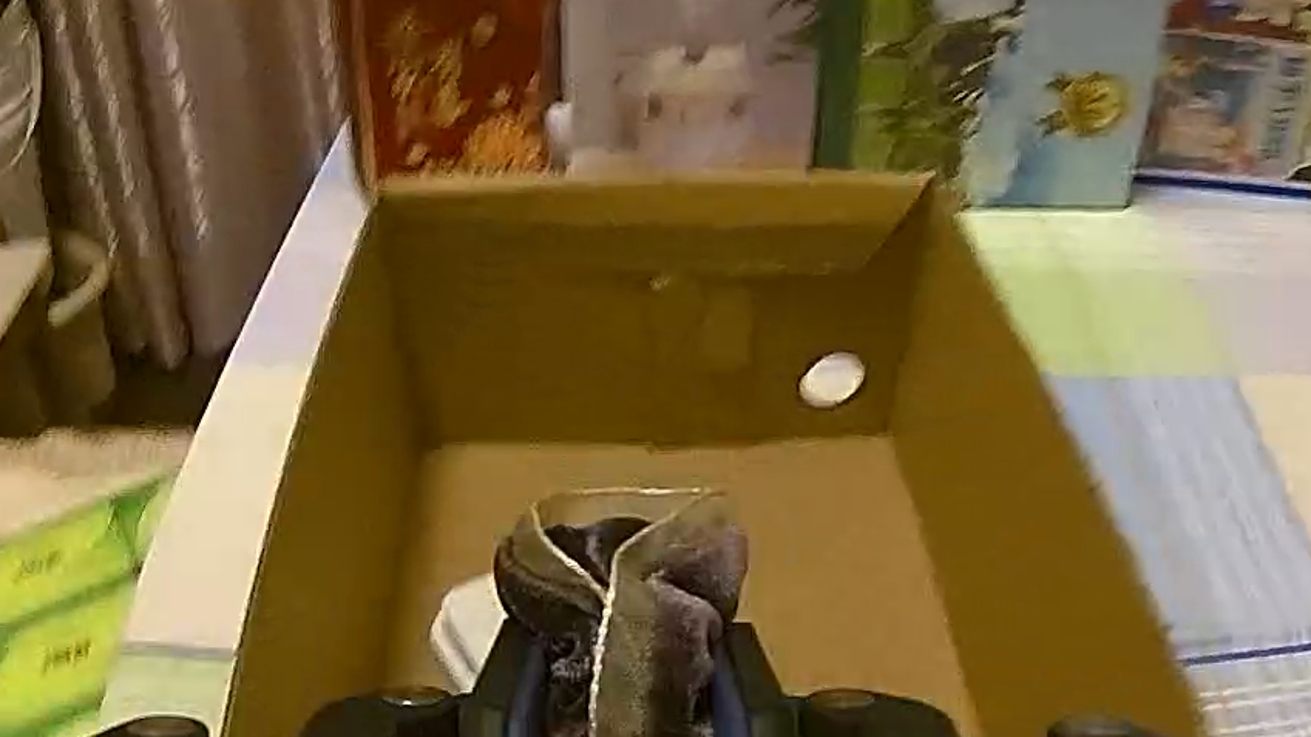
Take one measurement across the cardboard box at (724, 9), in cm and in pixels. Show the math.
True size ≈ 13.1 cm
Endpoints: (562, 9), (817, 9)
Size in the image = 817 − 562 = 255 px
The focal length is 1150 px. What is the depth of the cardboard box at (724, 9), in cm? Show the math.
Depth = focal length × true size / size in the image = 1150 × 13.1 / 255 = 59.1 cm
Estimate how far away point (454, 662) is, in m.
0.37
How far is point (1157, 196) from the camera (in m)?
0.67
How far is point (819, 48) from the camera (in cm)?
58.6
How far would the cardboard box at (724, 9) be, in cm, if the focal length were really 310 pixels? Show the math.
Depth = focal length × true size / size in the image = 310 × 13.1 / 255 = 15.9 cm
